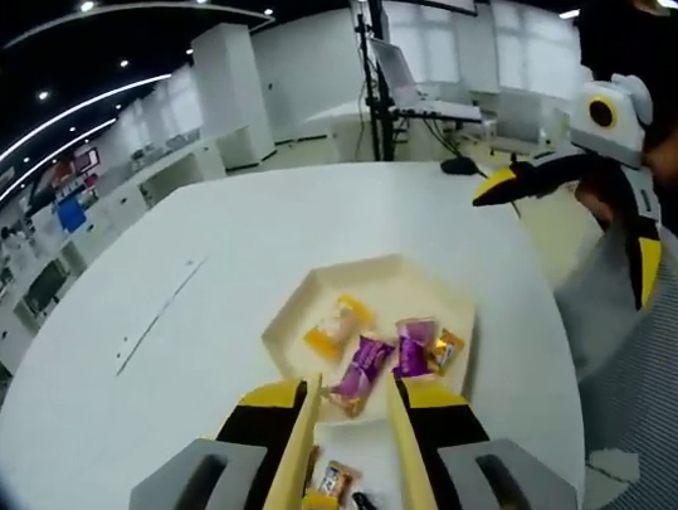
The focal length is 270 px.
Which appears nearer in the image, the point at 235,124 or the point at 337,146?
the point at 337,146

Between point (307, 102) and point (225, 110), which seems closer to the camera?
point (225, 110)

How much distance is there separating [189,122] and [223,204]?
4786 millimetres

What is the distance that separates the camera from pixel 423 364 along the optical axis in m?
0.212

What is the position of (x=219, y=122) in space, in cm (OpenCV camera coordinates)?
(-191.7, -212.5, 357.3)

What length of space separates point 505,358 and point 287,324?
237 millimetres

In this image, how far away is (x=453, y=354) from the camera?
0.215 meters

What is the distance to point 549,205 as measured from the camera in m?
1.759

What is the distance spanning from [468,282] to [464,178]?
36.5 cm

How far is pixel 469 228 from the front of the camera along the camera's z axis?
405 mm

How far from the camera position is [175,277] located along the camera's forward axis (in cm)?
43.8

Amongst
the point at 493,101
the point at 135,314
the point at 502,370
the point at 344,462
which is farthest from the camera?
the point at 493,101

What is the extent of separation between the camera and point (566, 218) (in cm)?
157.6

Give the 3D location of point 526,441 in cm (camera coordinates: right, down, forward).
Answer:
(16.2, 15.9, 14.3)

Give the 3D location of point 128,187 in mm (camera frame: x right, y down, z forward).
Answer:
(-1949, -655, 1834)

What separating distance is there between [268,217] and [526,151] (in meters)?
2.357

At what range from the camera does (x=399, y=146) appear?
8.905 feet

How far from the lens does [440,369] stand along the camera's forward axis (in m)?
0.218

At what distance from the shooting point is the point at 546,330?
8.85 inches

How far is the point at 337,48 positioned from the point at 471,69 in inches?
84.99

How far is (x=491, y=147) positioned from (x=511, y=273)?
232.0cm

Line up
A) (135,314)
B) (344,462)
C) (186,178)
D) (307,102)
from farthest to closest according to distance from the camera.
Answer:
1. (307,102)
2. (186,178)
3. (135,314)
4. (344,462)

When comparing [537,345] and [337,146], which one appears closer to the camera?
[537,345]
